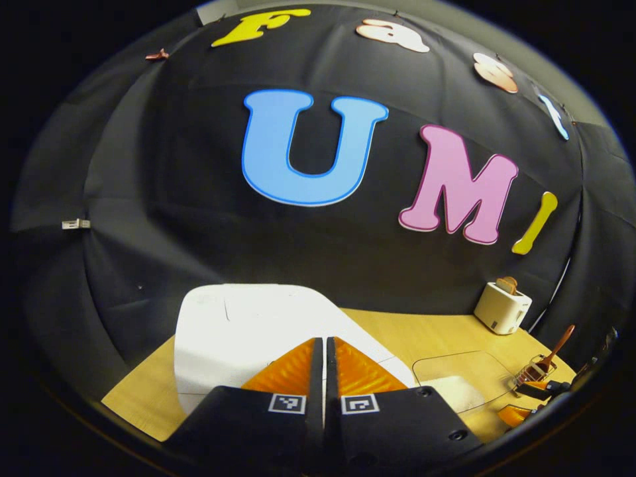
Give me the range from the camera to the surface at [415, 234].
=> 50.3 cm
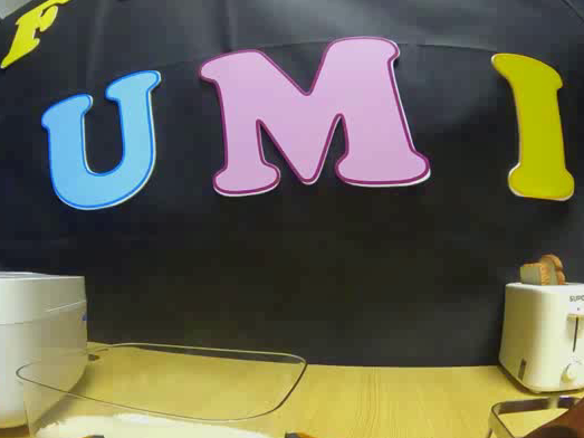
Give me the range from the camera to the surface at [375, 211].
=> 56.8 cm
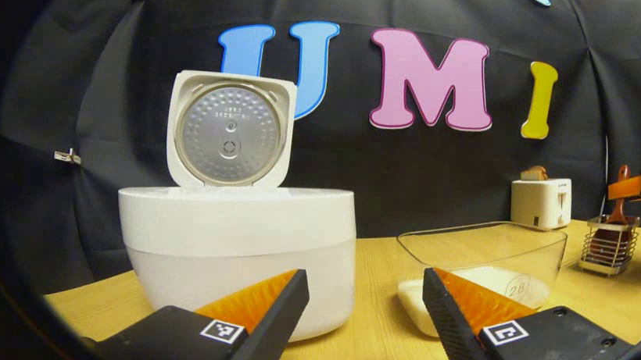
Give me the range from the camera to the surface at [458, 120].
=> 55.8 cm
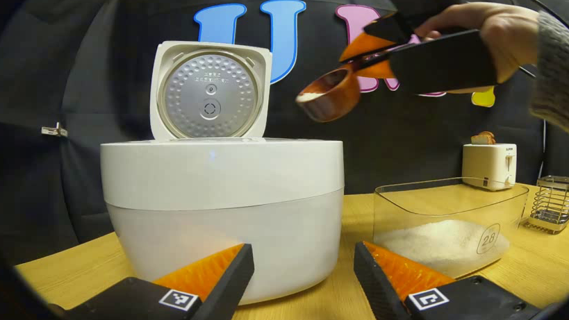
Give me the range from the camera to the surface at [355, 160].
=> 61.7 cm
